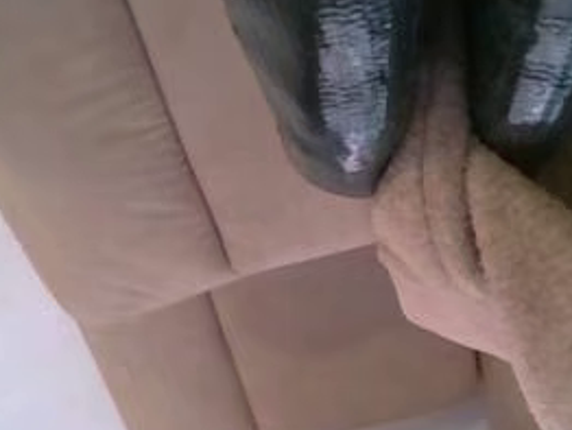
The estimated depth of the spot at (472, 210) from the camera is 3.5 in.
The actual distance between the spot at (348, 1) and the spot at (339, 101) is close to 0.5 in.
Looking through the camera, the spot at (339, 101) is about 3.0 in away.
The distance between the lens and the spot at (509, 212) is 3.4 in.
